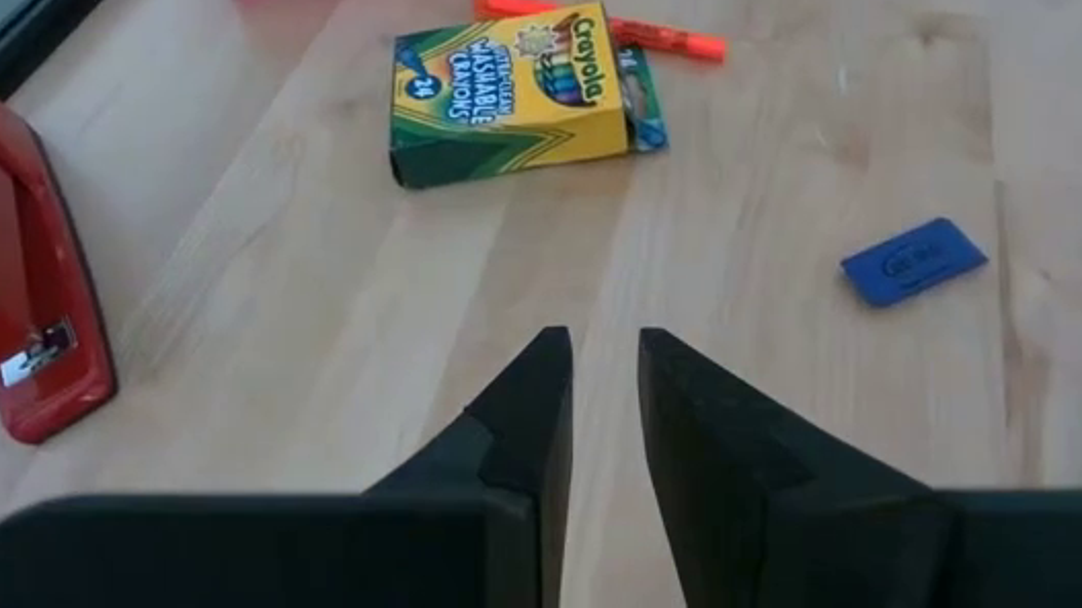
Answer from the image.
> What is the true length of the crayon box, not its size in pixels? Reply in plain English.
Measured along its longest side, the crayon box is about 0.118 metres.
